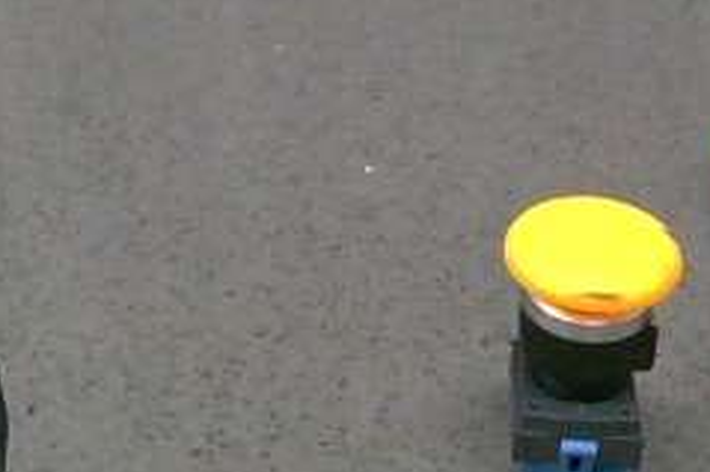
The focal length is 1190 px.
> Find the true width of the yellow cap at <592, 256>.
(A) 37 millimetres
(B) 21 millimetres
A
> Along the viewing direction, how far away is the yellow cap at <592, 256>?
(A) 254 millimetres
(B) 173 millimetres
A
